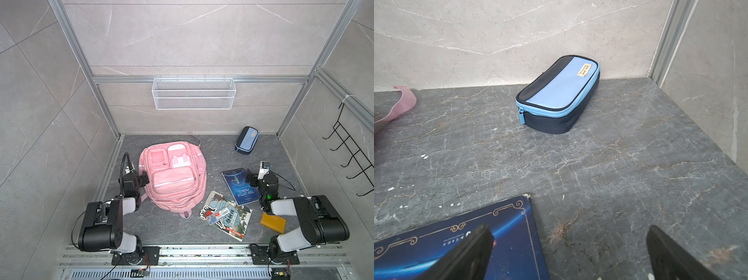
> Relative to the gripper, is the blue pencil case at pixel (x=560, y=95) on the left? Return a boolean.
true
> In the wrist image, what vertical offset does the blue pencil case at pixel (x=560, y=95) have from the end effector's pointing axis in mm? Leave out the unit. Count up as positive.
27
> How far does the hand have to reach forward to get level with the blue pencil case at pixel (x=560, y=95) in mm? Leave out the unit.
226
